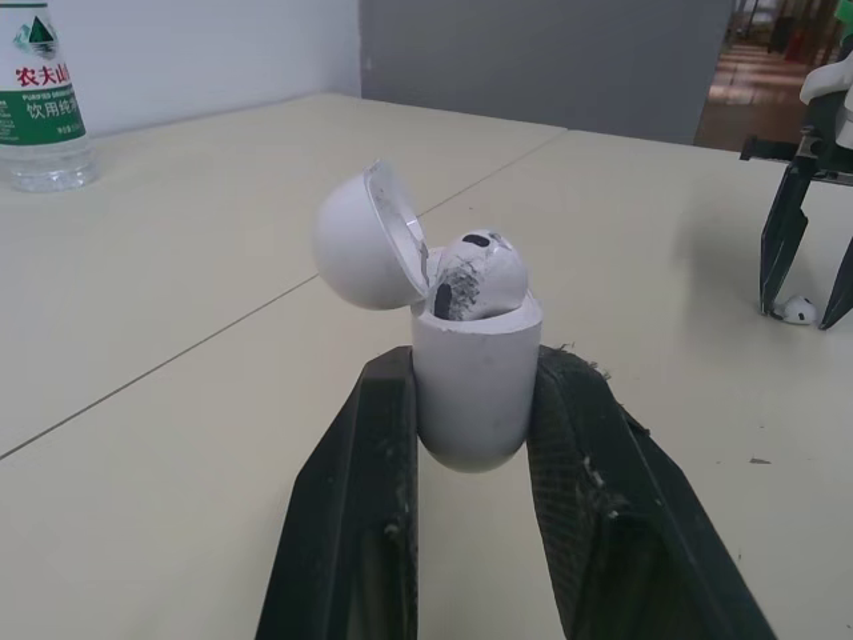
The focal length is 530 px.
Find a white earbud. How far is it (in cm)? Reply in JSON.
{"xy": [481, 280], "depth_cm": 7.4}
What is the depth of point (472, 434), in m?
0.079
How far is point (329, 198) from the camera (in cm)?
7.6
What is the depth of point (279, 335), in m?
0.239
